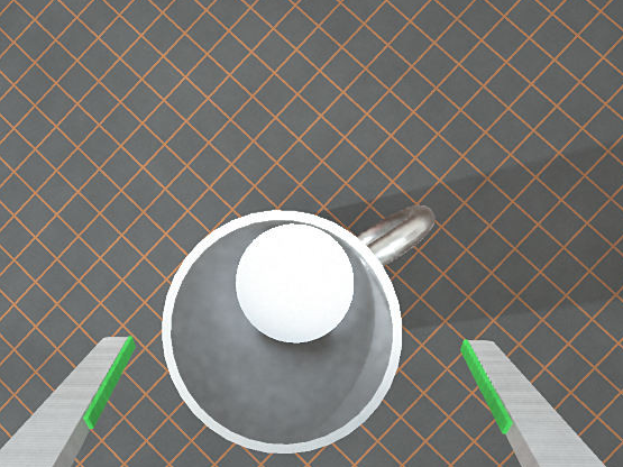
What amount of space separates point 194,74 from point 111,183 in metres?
0.09

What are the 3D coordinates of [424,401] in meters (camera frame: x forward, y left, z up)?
(0.218, -0.070, -0.104)

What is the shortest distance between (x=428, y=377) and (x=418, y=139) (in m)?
0.15

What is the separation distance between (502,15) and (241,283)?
9.35 inches

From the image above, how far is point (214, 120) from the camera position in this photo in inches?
8.44

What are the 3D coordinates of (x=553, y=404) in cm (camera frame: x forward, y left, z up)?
(21.8, -14.8, -10.4)

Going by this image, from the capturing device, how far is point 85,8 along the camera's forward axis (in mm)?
213

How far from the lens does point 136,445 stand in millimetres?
217

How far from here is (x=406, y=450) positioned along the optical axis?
21.8cm

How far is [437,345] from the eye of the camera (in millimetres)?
217

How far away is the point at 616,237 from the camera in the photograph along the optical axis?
0.711 ft

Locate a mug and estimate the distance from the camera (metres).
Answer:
(287,327), 0.212 metres

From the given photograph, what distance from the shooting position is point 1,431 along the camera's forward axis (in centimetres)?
21.6

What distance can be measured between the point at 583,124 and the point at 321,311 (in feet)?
0.66

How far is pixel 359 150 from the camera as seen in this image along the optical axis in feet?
0.71
